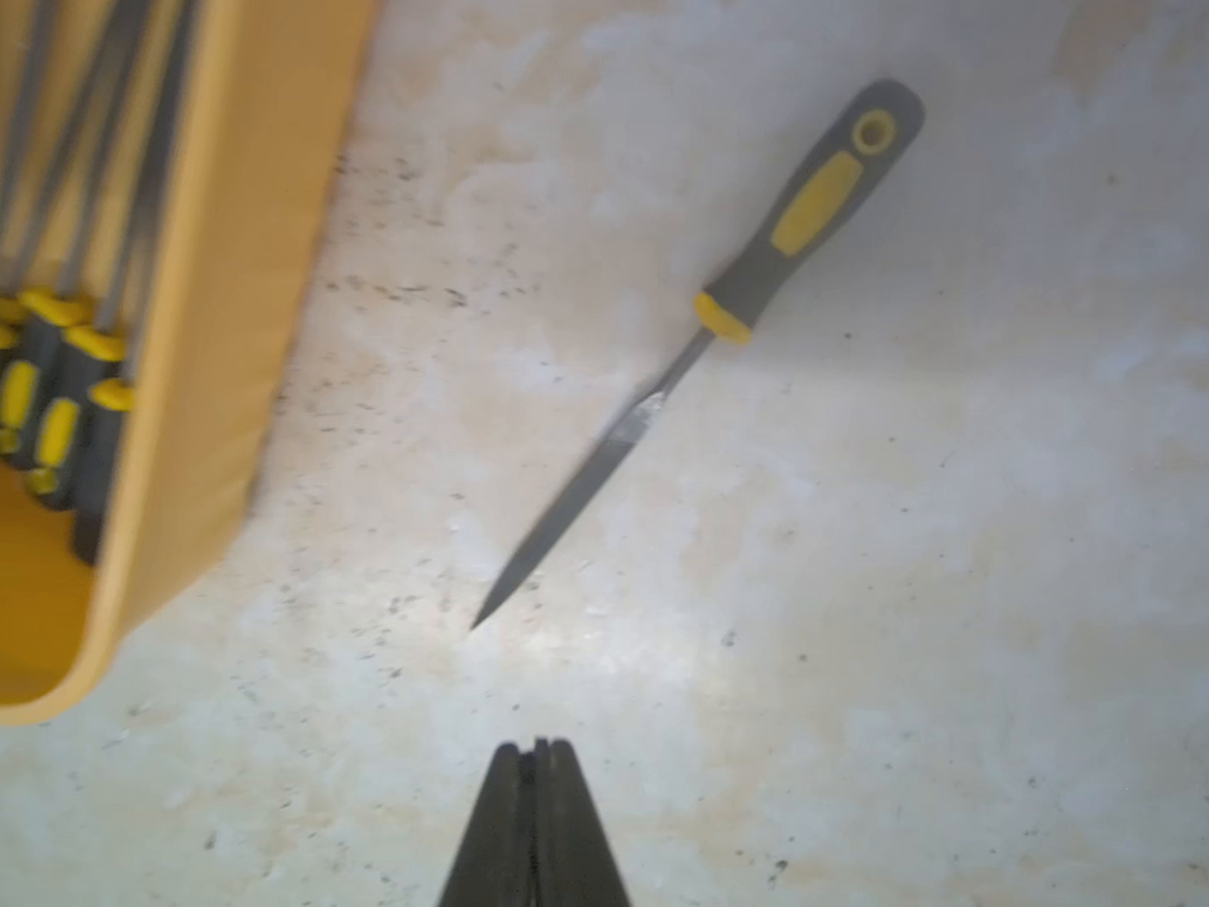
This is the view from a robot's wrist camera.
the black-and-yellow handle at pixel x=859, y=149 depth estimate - 13 centimeters
